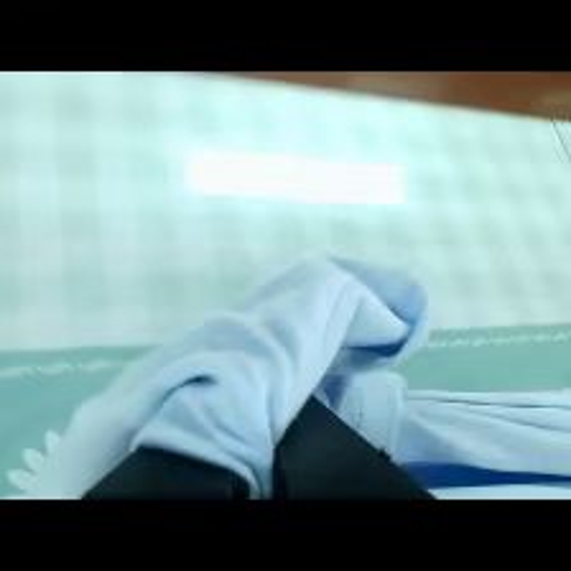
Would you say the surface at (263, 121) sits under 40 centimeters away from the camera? No
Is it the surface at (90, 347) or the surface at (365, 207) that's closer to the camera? The surface at (90, 347)
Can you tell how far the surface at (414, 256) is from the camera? 74.3 centimeters
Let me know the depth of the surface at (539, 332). 76.5 centimeters
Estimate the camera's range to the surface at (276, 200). 69.8 centimeters
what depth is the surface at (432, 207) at 79.1 centimeters
